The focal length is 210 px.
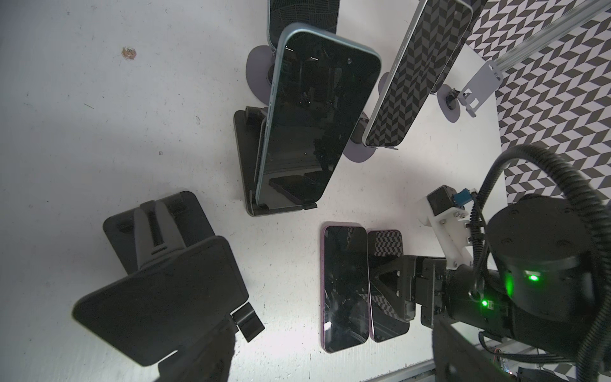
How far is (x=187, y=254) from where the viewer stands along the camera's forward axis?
0.116 m

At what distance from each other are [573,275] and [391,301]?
0.503ft

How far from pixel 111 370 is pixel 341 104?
0.268m

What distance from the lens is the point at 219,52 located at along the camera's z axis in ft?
0.824

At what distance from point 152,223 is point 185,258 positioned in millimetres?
74

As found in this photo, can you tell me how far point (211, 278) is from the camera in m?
0.133

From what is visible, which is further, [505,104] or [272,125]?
[505,104]

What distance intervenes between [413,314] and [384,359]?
125 millimetres

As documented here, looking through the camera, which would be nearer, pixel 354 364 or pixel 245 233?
pixel 245 233

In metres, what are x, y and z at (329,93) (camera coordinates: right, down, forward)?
(0.001, -0.074, 0.145)

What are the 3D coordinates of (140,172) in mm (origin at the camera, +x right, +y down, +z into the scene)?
(-176, -31, 198)

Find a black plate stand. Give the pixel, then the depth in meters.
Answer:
(244, 158), 0.241 meters

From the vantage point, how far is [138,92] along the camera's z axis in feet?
0.676

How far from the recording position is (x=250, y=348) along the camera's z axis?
0.733 feet

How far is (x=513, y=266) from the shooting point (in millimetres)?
152

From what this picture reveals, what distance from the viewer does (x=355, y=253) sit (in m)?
0.301

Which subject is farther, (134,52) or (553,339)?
(134,52)

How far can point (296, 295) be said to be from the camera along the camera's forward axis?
25.6 centimetres
